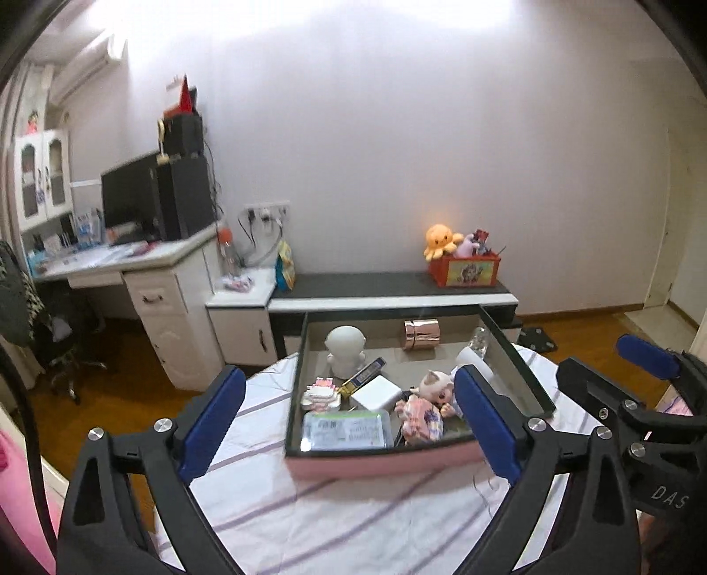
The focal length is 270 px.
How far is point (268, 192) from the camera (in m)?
1.229
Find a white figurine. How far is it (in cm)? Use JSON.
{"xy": [346, 350], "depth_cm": 31.5}
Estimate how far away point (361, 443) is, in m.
0.219
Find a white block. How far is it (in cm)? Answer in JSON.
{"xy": [378, 393], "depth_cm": 28.6}
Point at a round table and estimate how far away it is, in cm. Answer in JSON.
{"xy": [353, 521], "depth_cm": 17.3}
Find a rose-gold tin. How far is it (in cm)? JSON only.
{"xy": [420, 333], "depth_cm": 36.7}
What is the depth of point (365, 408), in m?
0.270
